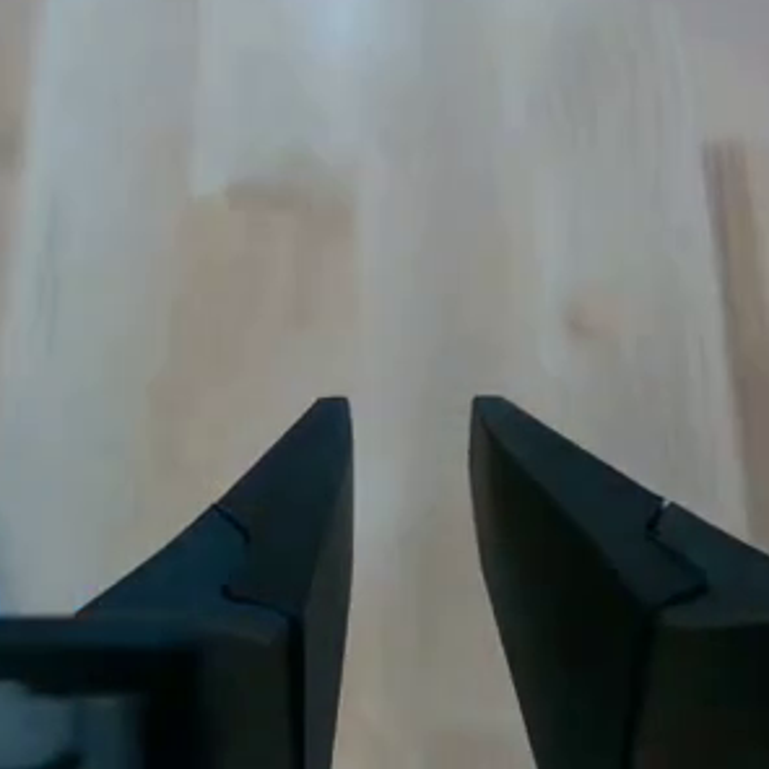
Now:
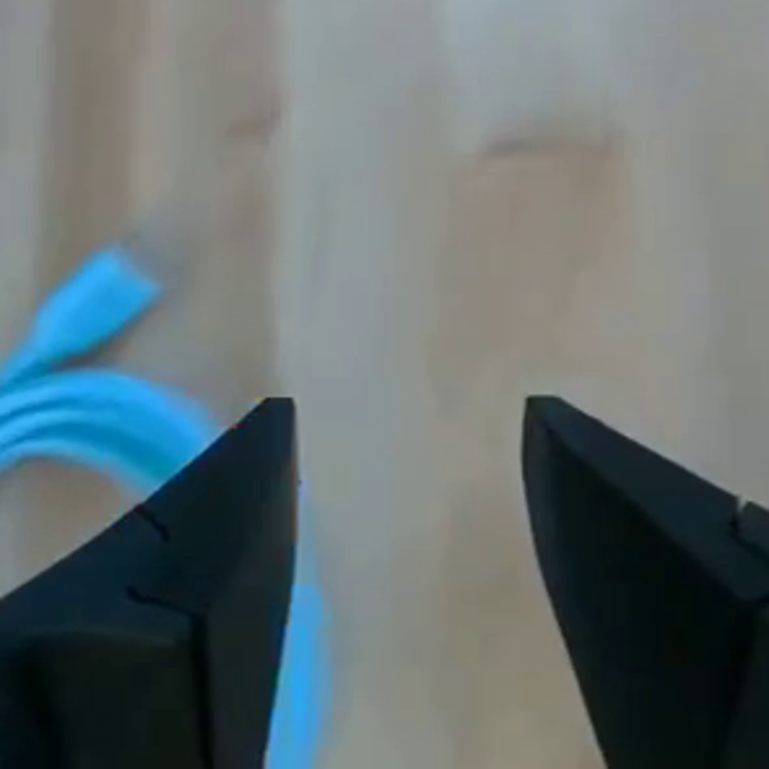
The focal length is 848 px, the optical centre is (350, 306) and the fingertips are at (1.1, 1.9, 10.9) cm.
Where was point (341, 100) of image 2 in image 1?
[85, 133]
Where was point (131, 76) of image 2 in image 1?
out of view
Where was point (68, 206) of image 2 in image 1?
out of view
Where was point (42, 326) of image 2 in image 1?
out of view
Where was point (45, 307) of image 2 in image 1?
out of view
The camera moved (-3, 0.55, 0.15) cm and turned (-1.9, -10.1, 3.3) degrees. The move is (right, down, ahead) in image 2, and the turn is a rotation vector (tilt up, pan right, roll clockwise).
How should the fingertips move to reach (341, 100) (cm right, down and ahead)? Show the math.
In image 1: (85, 133)
Lens distortion: small
Corrected for the turn = (85, 133) rotated by (1.9, 10.1, -3.3) degrees = (231, 122)
Disparity in x = 231 − 341 = -110 px
Pixels from centre = 231 − 350 = -119 px
Depth = (focal length × move right − pixels from centre × move ahead) ÷ disparity = (848 × (-3) − (-119) × 0.15) ÷ (-110) = (-2544 − (-17.85)) ÷ (-110) = -2526.15 ÷ (-110) = 23.0 cm
Right of the camera = (x − centre x) × depth ÷ focal length = (341 − 350) × 23.0 ÷ 848 = -0.2 cm
Down from the camera = (y − centre y) × depth ÷ focal length = (100 − 306) × 23.0 ÷ 848 = -5.6 cm
From the fingertips = (right, down, depth) − fingertips = (-0.2, -5.6, 23.0) − (1.1, 1.9, 10.9) = (-1.3, -7.5, 12.1) cm
Between the fingers? no
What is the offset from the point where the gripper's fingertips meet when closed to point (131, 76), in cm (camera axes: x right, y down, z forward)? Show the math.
In image 1: out of view, so can't triangulate
Depth by eye ≈ 24.8 cm
Right of the camera = (x − centre x) × depth ÷ focal length = (131 − 350) × 24.8 ÷ 848 = -6.4 cm
Down from the camera = (y − centre y) × depth ÷ focal length = (76 − 306) × 24.8 ÷ 848 = -6.7 cm
From the fingertips = (right, down, depth) − fingertips = (-6.4, -6.7, 24.8) − (1.1, 1.9, 10.9) = (-7.5, -8.6, 13.9) cm
Between the fingers? no
